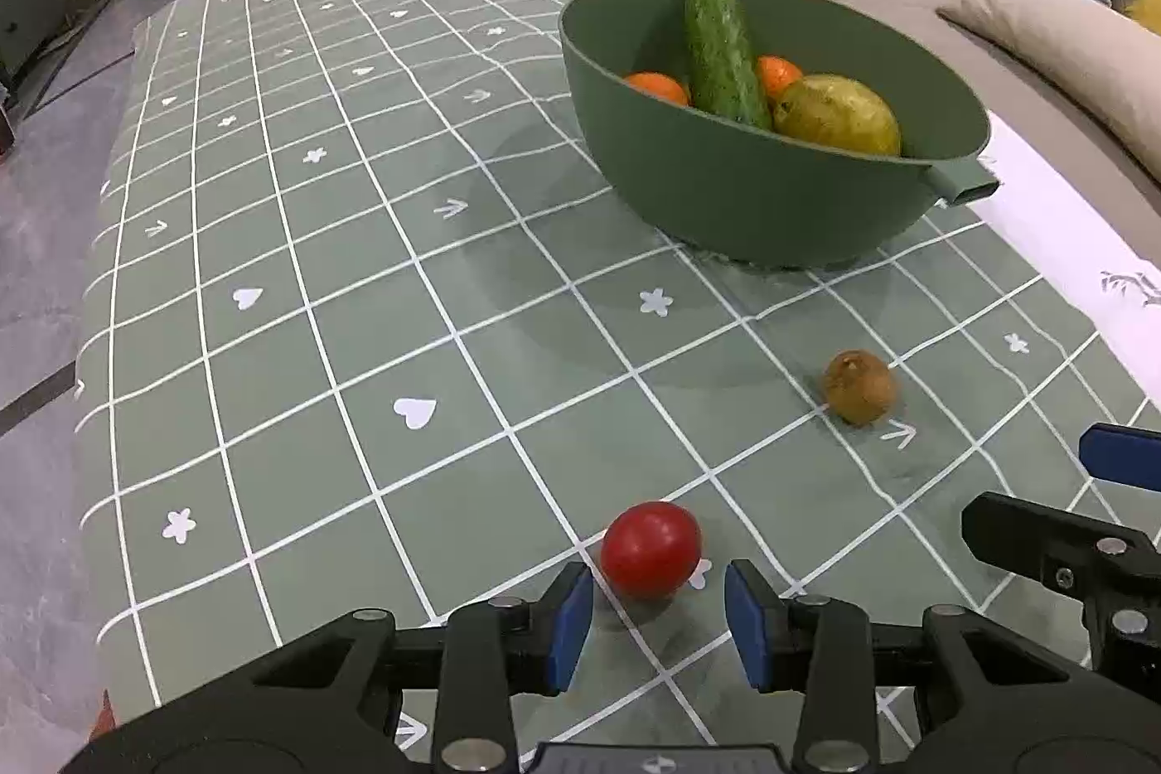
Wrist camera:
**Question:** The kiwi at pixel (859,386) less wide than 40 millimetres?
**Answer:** yes

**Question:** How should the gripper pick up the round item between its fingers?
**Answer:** It should close gently around the sides, because squeezing too hard could bruise or burst the soft skin.

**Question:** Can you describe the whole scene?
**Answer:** A robot gripper reaches over a green cloth with a white grid and small hearts, flowers and arrows. A red tomato sits between its fingers and a small round brown item lies farther off to the right. Behind them is a green bowl holding a long green vegetable, a yellow-green fruit and some orange pieces of produce.

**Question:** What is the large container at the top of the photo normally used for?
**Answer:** It is normally used for holding or washing food such as fruit and vegetables.

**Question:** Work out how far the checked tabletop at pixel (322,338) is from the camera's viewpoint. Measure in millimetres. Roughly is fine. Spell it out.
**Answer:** two hundred thirteen millimetres

